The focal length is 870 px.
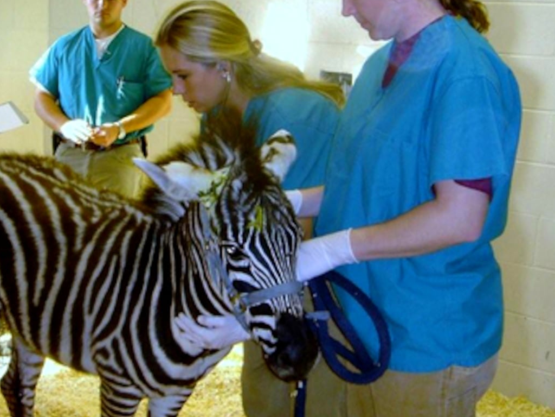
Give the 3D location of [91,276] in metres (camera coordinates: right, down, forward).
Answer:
(-0.54, 0.20, 2.50)

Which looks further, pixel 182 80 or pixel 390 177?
pixel 182 80

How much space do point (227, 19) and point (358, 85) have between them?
2.15 feet

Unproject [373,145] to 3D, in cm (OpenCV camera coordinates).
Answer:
(21, -14, 187)

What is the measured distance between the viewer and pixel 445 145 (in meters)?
1.71

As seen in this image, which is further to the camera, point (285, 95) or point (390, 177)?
point (285, 95)

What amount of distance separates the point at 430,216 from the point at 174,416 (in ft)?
4.05

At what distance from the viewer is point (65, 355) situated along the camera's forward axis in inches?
101

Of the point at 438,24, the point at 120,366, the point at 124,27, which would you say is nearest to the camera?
the point at 438,24

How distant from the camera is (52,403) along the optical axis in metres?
3.86

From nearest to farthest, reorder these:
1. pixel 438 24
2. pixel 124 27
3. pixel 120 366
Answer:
pixel 438 24, pixel 120 366, pixel 124 27

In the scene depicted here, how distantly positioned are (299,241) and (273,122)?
54cm

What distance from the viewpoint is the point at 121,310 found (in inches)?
94.9

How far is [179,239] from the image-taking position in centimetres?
234

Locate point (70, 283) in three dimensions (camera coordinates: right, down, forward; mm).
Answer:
(-604, 219, 2524)

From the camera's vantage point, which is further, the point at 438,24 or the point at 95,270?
the point at 95,270

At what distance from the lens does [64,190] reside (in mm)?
2711

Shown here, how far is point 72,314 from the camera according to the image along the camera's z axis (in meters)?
2.51

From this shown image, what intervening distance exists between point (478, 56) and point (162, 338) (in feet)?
3.72

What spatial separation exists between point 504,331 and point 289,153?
2.37 metres

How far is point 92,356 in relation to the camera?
2.47 meters

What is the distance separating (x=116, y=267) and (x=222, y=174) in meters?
0.53

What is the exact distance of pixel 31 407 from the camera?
118 inches
